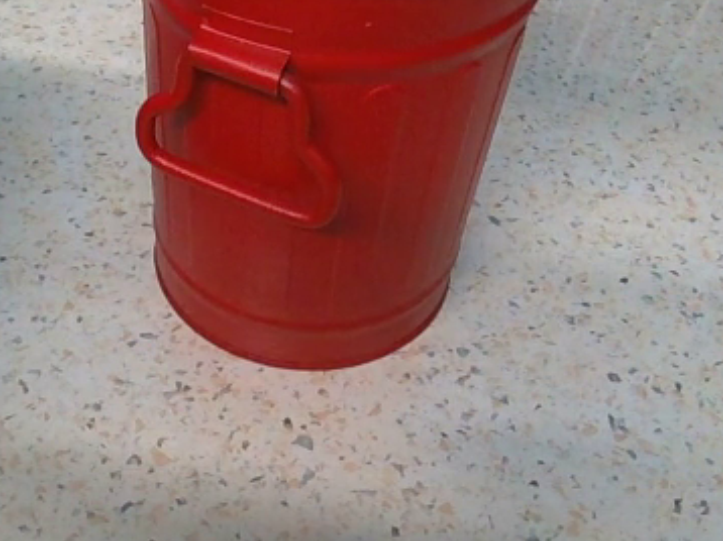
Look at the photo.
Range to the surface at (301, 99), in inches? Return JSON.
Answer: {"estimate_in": 5.8}
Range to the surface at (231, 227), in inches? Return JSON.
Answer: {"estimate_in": 7.1}
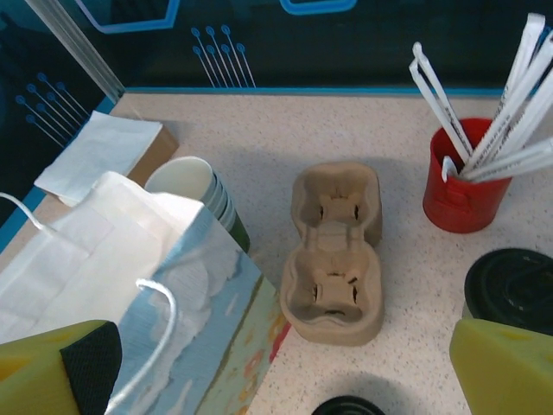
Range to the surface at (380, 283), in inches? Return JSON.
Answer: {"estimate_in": 13.3}
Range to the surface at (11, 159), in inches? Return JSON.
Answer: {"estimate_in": 29.0}
